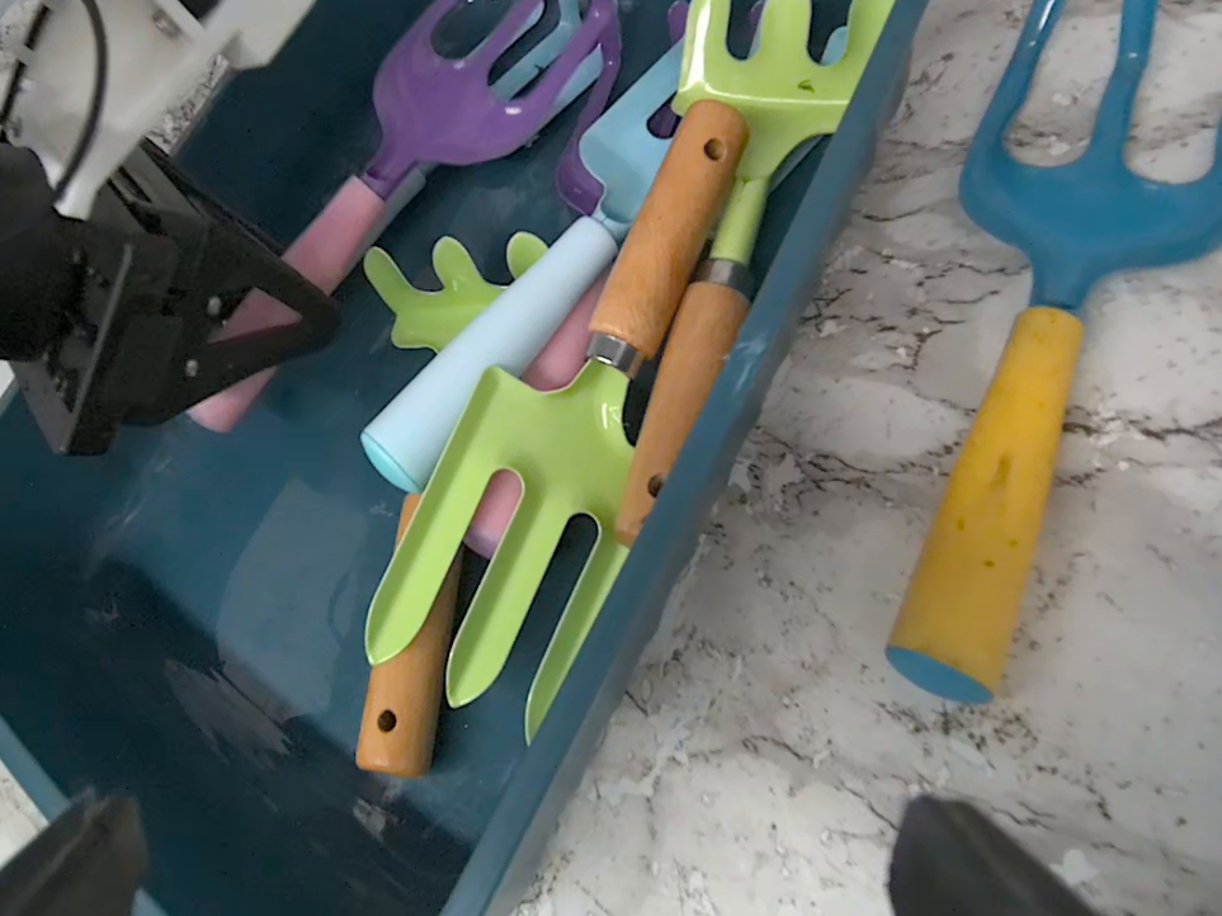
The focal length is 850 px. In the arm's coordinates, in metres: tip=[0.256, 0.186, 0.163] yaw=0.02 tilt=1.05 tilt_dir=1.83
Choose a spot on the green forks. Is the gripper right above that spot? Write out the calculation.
Green forks: at (585, 435)
Going straight down, the gripper lands at: (725, 898)
Offset right in the image ≈ -0.023 m
Offset up in the image ≈ 0.113 m
Image right, in the arm's axes = (cos(yaw), sin(yaw)) = (cos(0.02), sin(0.02)) = (1.000, 0.020)
Image up, in the arm's axes = (-sin(yaw), cos(yaw)) = (-0.020, 1.000)
Move = offset right × image right + offset up × image up = -0.023 × (1.000, 0.020) + 0.113 × (-0.020, 1.000) = (-0.025, 0.113) m
New position = tip + move = (0.256, 0.186) + (-0.025, 0.113) = (0.231, 0.299) m
Length of the move = √((-0.025)² + 0.113²) = 0.116 m
Lined up (within 0.02 m)? 0.116 ≥ 0.02, so no
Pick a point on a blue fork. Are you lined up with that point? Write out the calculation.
Blue fork: at (1102, 198)
Going straight down, the gripper lands at: (725, 898)
Offset right in the image ≈ 0.131 m
Offset up in the image ≈ 0.163 m
Image right, in the arm's axes = (cos(yaw), sin(yaw)) = (cos(0.02), sin(0.02)) = (1.000, 0.020)
Image up, in the arm's axes = (-sin(yaw), cos(yaw)) = (-0.020, 1.000)
Move = offset right × image right + offset up × image up = 0.131 × (1.000, 0.020) + 0.163 × (-0.020, 1.000) = (0.128, 0.166) m
New position = tip + move = (0.256, 0.186) + (0.128, 0.166) = (0.384, 0.352) m
Length of the move = √(0.128² + 0.166²) = 0.210 m
Lined up (within 0.02 m)? 0.210 ≥ 0.02, so no
